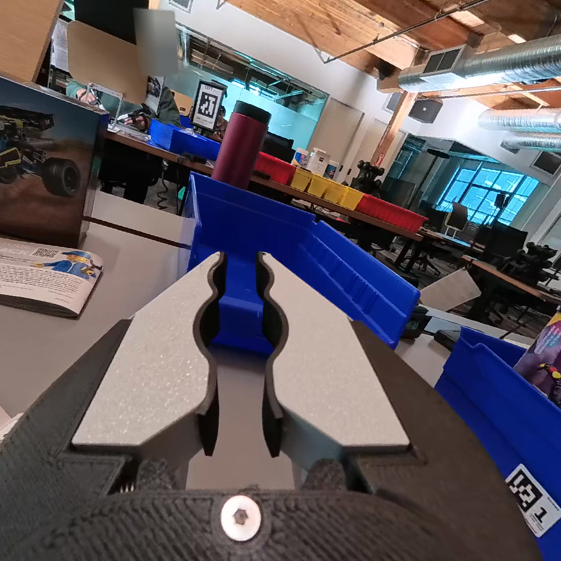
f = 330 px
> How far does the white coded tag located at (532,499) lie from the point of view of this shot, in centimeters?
27.8cm
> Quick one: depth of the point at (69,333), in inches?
9.0in
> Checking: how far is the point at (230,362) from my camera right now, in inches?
11.0in
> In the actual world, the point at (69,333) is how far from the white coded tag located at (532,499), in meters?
0.371m
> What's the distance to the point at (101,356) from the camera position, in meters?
0.077m
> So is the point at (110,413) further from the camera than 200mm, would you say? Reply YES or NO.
NO
